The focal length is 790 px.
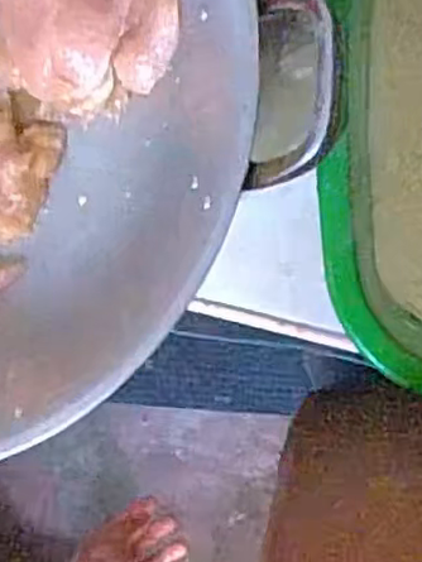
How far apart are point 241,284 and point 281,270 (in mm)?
29

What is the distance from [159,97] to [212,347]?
0.581 feet

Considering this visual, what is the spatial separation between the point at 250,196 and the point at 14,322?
18.2 centimetres

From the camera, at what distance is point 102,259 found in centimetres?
49.8

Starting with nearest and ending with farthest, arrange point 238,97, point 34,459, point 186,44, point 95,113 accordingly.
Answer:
1. point 238,97
2. point 186,44
3. point 95,113
4. point 34,459

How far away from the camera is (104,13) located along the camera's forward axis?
48.9 centimetres

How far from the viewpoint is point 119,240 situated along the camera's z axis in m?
0.496

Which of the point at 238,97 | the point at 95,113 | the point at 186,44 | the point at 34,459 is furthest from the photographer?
the point at 34,459

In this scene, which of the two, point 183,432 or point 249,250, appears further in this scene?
point 183,432

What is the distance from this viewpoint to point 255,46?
1.343 ft

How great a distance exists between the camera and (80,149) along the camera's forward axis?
0.538m

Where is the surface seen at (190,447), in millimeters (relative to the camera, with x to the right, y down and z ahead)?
(-37, 298, 1431)

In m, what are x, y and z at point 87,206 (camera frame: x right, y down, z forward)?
(-0.082, -0.050, 0.529)

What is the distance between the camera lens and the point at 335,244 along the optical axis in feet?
1.383

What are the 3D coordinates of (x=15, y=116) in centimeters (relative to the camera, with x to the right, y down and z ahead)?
(-13.3, -11.2, 54.1)

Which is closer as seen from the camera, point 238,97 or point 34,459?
point 238,97

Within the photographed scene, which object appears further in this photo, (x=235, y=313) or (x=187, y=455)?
(x=187, y=455)

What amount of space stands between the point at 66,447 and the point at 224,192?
1.079 m

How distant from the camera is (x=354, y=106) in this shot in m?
0.480

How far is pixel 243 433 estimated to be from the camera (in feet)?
4.659

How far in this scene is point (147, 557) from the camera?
0.714 m

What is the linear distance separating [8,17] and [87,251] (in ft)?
0.539

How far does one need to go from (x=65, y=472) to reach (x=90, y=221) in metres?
0.988
